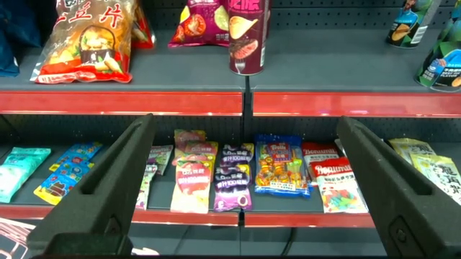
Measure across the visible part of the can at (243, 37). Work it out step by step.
True span ≈ 6.1 cm
Endpoints: (230, 37), (265, 37)
Span in pixels = 265 - 230 = 35 px
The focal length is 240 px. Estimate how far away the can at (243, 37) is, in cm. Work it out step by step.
Distance from the camera = focal length × true span / span in pixels = 240 × 6.1 / 35 = 41.8 cm
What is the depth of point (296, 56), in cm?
49.7
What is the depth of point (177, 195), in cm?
70.7
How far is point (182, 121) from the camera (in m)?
0.86
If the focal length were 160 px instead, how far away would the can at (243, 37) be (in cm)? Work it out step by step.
Distance from the camera = focal length × true span / span in pixels = 160 × 6.1 / 35 = 27.9 cm
